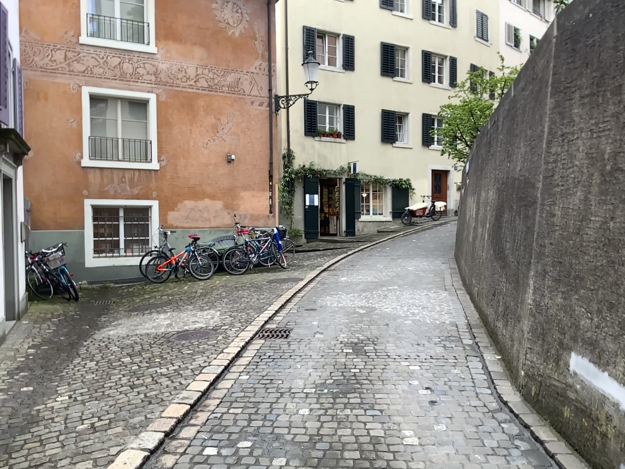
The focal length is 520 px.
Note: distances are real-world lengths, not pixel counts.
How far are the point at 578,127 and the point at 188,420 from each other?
10.5 ft

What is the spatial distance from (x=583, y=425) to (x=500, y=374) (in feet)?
4.27

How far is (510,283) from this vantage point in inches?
177

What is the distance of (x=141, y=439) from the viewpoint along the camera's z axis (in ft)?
10.4

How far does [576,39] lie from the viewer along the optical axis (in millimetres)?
3529

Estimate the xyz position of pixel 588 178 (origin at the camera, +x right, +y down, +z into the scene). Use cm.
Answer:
(171, -34, 315)

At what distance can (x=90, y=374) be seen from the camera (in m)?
4.56

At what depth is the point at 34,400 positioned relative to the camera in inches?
155

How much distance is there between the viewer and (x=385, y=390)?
13.2 ft

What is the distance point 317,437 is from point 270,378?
114 centimetres

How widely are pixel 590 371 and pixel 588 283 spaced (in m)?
0.50

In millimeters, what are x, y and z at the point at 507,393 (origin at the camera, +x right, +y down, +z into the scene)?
(1494, 1181, 3869)

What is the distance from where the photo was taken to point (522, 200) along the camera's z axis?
14.4ft

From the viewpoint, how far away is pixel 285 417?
11.6 ft

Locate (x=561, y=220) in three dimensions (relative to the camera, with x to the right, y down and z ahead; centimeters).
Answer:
(169, -10, 345)

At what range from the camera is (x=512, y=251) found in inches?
177
